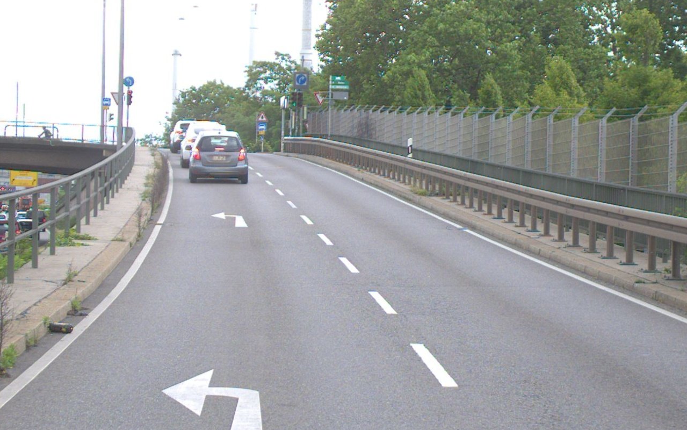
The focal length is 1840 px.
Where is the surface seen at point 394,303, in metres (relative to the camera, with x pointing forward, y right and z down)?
(20.58, 0.57, 0.98)

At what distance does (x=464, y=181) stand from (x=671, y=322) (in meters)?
26.9

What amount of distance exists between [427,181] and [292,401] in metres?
36.8

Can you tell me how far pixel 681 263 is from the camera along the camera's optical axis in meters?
26.4

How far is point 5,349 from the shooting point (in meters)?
13.7

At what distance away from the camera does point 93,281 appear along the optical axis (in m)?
21.4

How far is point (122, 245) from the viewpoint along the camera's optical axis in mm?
27896

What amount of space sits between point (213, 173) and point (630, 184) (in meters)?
26.3

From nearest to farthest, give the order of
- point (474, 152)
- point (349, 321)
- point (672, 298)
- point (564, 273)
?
point (349, 321) → point (672, 298) → point (564, 273) → point (474, 152)

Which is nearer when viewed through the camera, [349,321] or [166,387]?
[166,387]

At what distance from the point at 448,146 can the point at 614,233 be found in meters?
24.6

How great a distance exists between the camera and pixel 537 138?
4062 cm

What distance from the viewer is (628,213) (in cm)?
2654

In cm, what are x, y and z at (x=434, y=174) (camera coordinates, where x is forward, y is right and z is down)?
(5255, 259, -113)

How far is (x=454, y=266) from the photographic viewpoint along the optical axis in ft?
87.6

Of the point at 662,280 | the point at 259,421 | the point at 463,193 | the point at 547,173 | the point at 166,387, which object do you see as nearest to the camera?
the point at 259,421

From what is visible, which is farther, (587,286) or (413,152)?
(413,152)

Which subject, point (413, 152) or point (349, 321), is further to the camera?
point (413, 152)

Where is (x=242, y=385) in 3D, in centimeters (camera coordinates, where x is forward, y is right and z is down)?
(1312, -72, 121)

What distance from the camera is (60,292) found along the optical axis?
19.5m

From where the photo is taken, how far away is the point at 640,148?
101 ft

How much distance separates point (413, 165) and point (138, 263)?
106 feet

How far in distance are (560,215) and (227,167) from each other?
2067 centimetres
